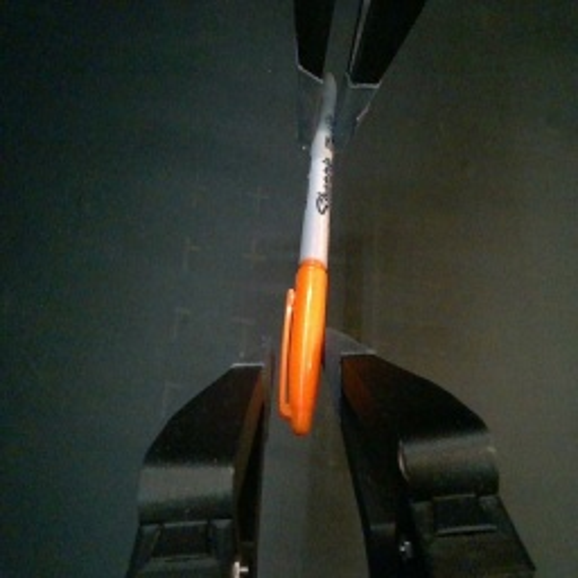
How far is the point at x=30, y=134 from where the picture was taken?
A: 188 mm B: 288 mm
B
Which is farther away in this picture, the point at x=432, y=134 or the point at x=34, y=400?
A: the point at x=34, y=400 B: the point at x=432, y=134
B
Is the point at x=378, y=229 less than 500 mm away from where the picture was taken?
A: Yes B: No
A
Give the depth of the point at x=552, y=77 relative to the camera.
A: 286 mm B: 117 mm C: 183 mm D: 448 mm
A
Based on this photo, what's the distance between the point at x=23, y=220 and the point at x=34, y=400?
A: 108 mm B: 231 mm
A
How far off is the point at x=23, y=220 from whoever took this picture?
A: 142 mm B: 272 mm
B
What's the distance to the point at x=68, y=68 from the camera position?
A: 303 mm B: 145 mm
A
